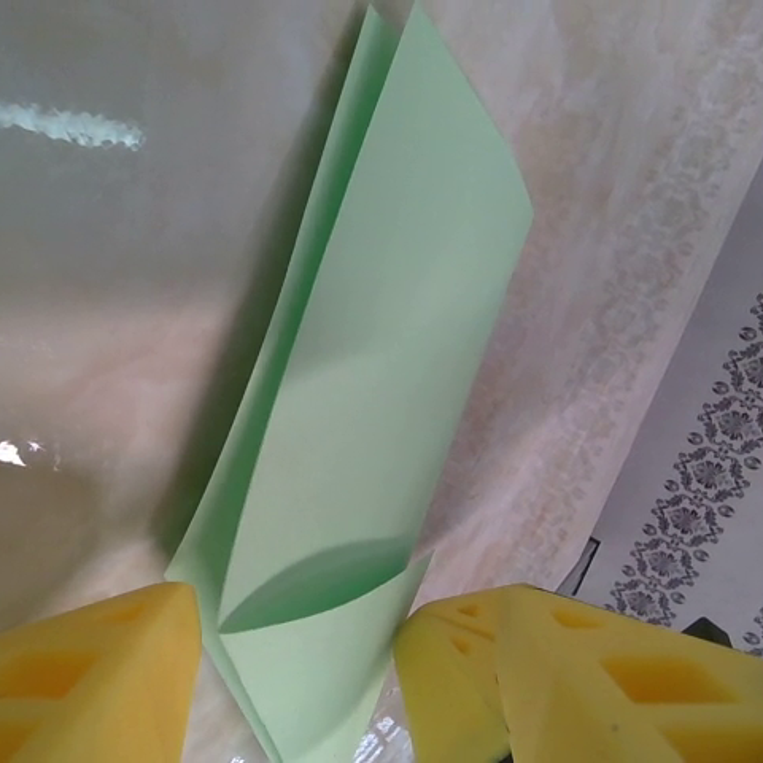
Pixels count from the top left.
[request] Is it a move to the right to line the TCP up with the paper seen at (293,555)?
[reply] No
[request] i need the depth for the paper
Round it.
[reply] ~12 centimeters
